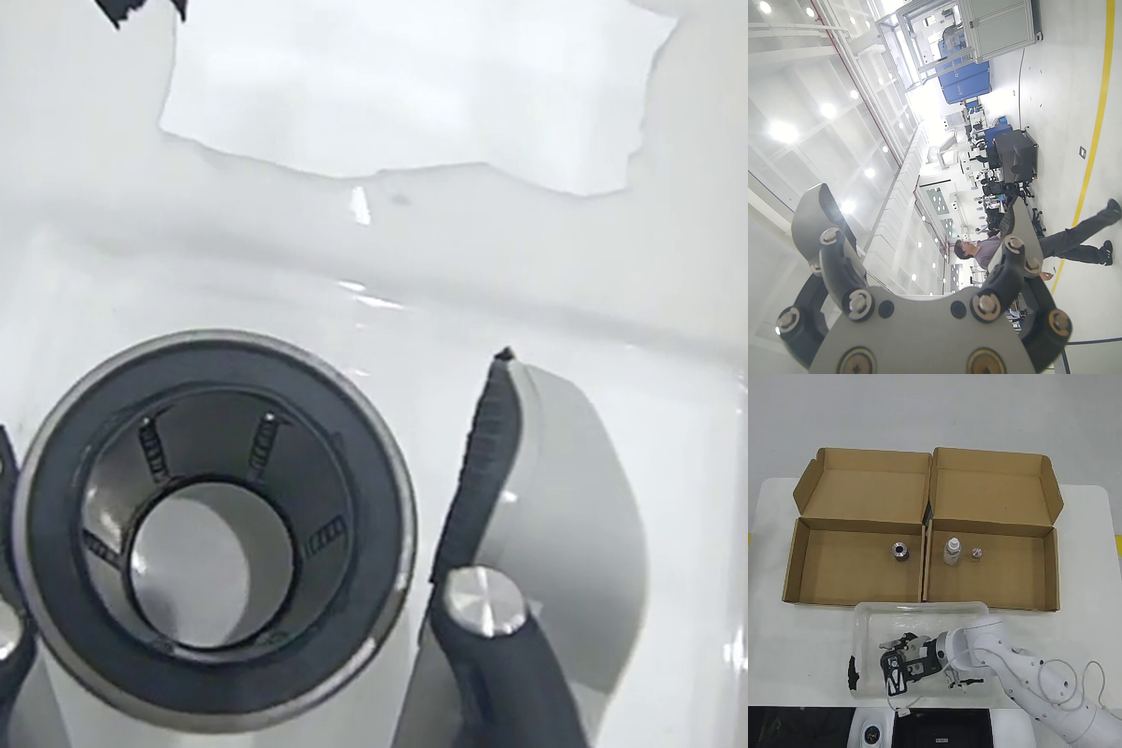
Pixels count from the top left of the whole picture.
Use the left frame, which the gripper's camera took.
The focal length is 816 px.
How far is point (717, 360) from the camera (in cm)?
18.8
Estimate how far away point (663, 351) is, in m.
0.189
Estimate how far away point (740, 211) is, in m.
0.141
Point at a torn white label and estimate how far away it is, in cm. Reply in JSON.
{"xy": [404, 51], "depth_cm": 12.1}
